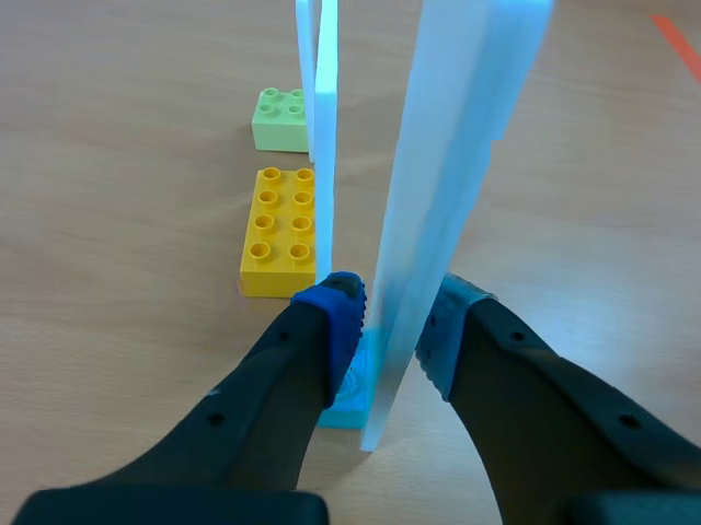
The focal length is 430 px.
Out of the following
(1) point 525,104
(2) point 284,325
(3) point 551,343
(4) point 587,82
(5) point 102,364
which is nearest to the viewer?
(2) point 284,325

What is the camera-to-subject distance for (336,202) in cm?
23.1

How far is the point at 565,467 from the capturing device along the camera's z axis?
0.069 m

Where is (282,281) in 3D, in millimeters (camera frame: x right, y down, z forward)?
(-30, 4, 178)

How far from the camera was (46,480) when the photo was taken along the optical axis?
0.141 meters

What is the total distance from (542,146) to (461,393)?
0.750 ft

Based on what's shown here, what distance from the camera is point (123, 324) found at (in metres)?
0.178

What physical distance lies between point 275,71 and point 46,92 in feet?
0.480

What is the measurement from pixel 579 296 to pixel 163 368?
0.618 feet

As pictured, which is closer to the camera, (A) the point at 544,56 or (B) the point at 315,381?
(B) the point at 315,381

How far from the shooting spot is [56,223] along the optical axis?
0.207 m

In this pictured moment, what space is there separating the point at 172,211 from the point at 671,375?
24.4cm

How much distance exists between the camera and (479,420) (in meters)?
0.096

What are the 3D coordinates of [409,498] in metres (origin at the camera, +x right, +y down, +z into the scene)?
(0.019, 0.078, 0.147)

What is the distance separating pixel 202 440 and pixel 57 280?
167mm

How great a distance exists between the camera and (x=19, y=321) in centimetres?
17.5

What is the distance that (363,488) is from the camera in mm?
148

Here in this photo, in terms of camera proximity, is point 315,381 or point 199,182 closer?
point 315,381

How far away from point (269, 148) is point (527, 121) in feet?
0.578

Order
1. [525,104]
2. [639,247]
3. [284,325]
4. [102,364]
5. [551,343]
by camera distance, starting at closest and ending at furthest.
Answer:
[284,325] < [102,364] < [551,343] < [639,247] < [525,104]

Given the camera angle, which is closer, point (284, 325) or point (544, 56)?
point (284, 325)

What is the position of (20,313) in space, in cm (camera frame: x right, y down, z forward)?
(-13.9, 1.7, 17.7)

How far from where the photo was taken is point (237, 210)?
0.222 metres
